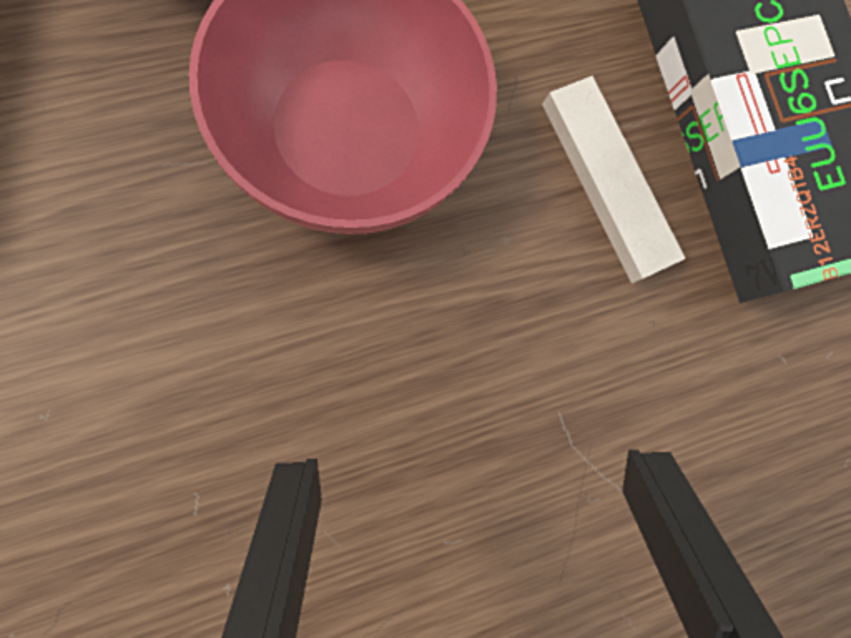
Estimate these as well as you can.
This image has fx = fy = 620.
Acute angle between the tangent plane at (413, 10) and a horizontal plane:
66 degrees
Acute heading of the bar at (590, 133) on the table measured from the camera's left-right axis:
65 degrees
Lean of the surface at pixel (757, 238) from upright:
1 degree
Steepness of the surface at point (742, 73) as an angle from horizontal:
0 degrees
